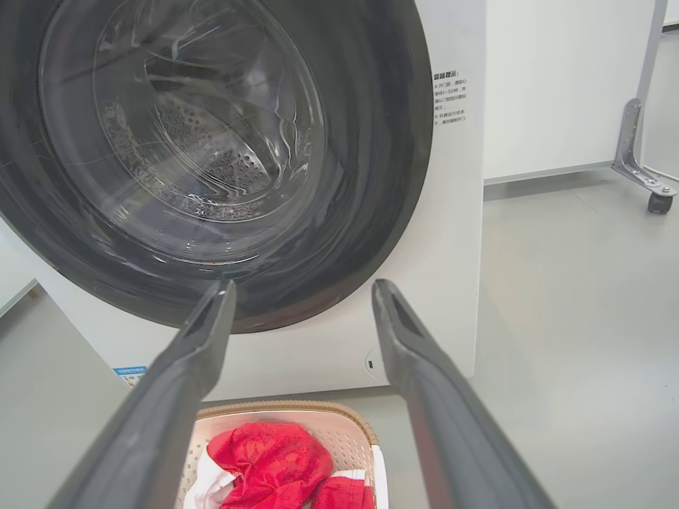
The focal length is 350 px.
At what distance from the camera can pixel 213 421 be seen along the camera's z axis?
1.422 ft

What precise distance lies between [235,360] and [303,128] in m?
0.356

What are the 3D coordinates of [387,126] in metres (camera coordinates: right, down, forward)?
(0.044, -0.119, 0.338)

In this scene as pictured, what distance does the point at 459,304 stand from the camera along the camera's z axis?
474 millimetres

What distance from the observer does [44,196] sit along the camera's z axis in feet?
1.278

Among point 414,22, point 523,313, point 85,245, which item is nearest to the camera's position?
point 414,22

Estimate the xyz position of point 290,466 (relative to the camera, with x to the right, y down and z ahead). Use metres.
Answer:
(-0.059, 0.258, 0.399)

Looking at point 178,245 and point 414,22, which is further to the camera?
point 178,245

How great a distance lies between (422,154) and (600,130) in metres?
0.909

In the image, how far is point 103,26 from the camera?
321 millimetres

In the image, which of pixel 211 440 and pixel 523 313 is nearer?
pixel 211 440

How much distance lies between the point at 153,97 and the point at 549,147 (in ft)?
3.239

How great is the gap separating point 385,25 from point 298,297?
0.282 metres

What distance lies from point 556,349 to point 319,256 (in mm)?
475

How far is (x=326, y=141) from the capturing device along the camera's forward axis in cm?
37.0

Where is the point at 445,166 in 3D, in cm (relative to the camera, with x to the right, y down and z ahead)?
(11.1, -9.2, 38.0)

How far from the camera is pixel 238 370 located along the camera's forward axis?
0.537 m

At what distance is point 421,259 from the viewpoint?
1.433 ft

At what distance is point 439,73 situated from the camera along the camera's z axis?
33.7cm

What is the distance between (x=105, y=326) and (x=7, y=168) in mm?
254

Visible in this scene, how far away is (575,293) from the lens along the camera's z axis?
71.7 cm

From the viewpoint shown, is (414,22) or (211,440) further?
(211,440)

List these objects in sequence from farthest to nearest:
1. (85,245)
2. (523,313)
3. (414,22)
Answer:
1. (523,313)
2. (85,245)
3. (414,22)
